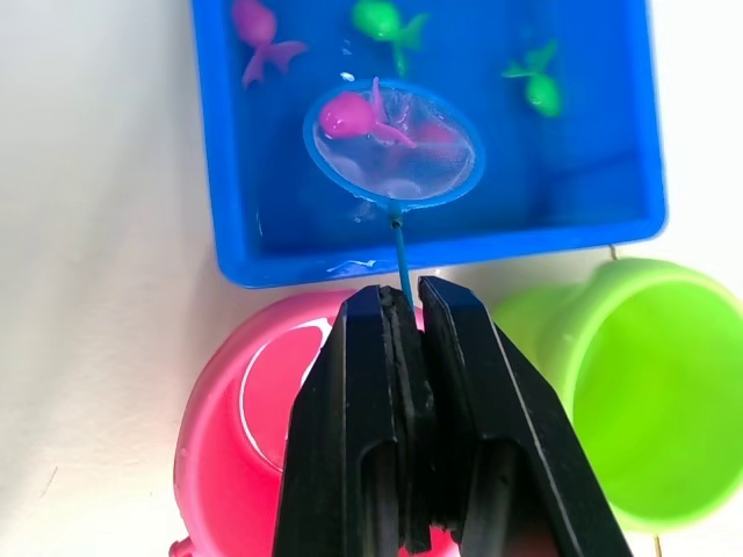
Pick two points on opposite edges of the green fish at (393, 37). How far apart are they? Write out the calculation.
Actual size ≈ 3.7 cm
Edges: (354, 24), (420, 47)
Size in the image = sqrt((420 - 354)^2 + (47 - 24)^2) = 70 px
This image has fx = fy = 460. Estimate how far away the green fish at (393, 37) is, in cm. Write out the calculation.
Distance from the camera = focal length * actual size / size in the image = 460 * 3.7 / 70 = 24.3 cm
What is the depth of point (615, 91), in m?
0.223
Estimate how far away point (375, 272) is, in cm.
18.3
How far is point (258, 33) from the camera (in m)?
0.215
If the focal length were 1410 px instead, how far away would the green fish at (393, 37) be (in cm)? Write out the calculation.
Distance from the camera = focal length * actual size / size in the image = 1410 * 3.7 / 70 = 74.5 cm
